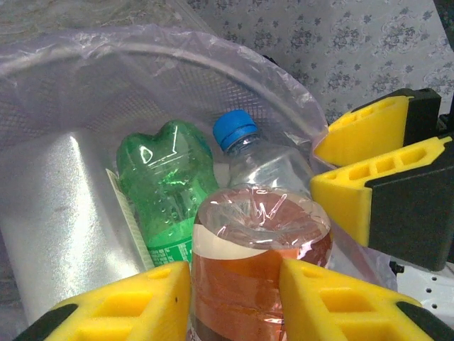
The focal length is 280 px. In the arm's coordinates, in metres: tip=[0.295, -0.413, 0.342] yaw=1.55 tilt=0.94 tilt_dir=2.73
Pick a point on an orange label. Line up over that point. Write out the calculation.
Orange label: at (237, 288)
Spot straight below the gripper: (234, 275)
Gap right in the picture: about 0.003 m
Gap up in the picture: about -0.004 m
Picture right, in the arm's axes = (cos(yaw), sin(yaw)) = (cos(1.55), sin(1.55)) = (0.021, 1.000)
Picture up, in the arm's axes = (-sin(yaw), cos(yaw)) = (-1.000, 0.021)
Move = gap right * picture right + gap up * picture up = 0.003 * (0.021, 1.000) + (-0.004) * (-1.000, 0.021) = (0.004, 0.003) m
Goal = tip + move = (0.295, -0.413) + (0.004, 0.003) = (0.299, -0.410) m
Length of the move = sqrt(0.004^2 + 0.003^2) = 0.005 m
Lined up before the move (within 0.02 m)? 0.005 < 0.02, so yes
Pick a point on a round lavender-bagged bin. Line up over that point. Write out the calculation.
Round lavender-bagged bin: at (234, 60)
Spot straight below the gripper: (234, 275)
Gap right in the picture: about 0.015 m
Gap up in the picture: about 0.123 m
Picture right, in the arm's axes = (cos(yaw), sin(yaw)) = (cos(1.55), sin(1.55)) = (0.021, 1.000)
Picture up, in the arm's axes = (-sin(yaw), cos(yaw)) = (-1.000, 0.021)
Move = gap right * picture right + gap up * picture up = 0.015 * (0.021, 1.000) + 0.123 * (-1.000, 0.021) = (-0.123, 0.018) m
Goal = tip + move = (0.295, -0.413) + (-0.123, 0.018) = (0.172, -0.395) m
Length of the move = sqrt((-0.123)^2 + 0.018^2) = 0.124 m
Lined up before the move (within 0.02 m)? 0.124 >= 0.02, so no
